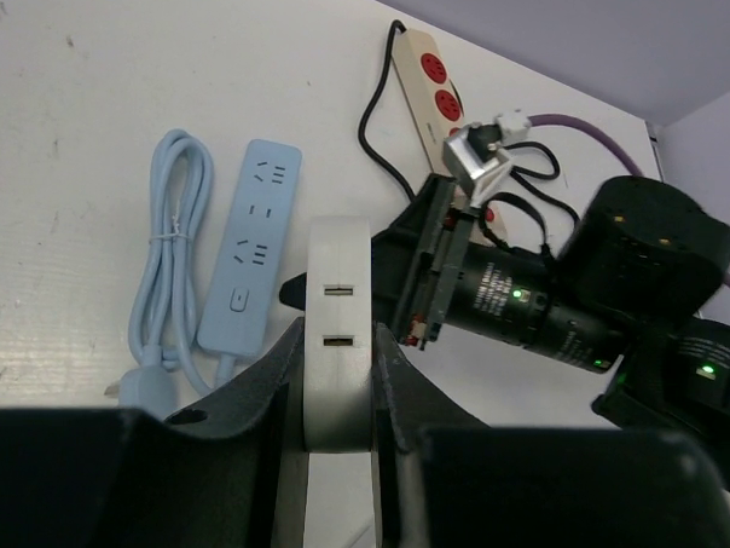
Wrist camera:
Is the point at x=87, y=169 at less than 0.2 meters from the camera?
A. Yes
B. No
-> B
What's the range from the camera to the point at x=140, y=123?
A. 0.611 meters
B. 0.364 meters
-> B
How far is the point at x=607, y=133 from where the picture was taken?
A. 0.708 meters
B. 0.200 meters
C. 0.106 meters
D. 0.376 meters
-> A
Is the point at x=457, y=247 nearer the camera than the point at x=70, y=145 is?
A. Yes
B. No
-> A
